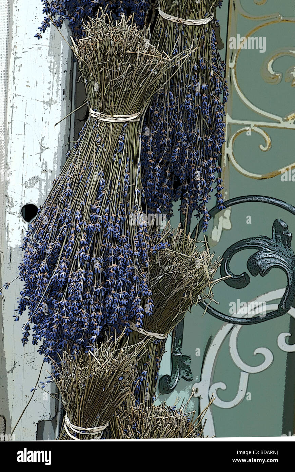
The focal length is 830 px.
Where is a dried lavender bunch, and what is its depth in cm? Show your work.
Pixel: (95, 204)
Edges: (55, 359), (124, 17)
Apparent size = √((124 - 55)² + (359 - 17)²) = 349 px
Real size ≈ 38.0 cm
Depth = focal length × real size / apparent size = 830 × 38.0 / 349 = 90.4 cm
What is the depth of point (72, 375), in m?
0.905
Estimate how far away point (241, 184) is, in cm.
114.2
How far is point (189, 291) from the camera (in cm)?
97.2
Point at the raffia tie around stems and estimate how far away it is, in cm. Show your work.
Pixel: (185, 21)
Edges: (159, 15), (211, 20)
Apparent size = √((211 - 159)² + (20 - 15)²) = 52 px
Real size ≈ 6.0 cm
Depth = focal length × real size / apparent size = 830 × 6.0 / 52 = 95.8 cm
